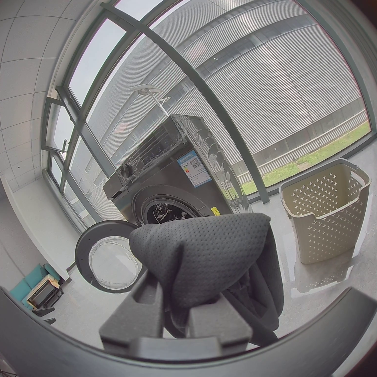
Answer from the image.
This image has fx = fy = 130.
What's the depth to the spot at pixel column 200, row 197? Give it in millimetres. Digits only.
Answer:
443
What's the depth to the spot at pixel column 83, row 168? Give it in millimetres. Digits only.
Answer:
1893
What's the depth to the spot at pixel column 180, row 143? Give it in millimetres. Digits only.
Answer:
363
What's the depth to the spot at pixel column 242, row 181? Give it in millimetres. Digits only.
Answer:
1127
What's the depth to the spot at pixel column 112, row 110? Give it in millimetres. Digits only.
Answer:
1207
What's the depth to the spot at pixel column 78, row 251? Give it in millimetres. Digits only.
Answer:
471
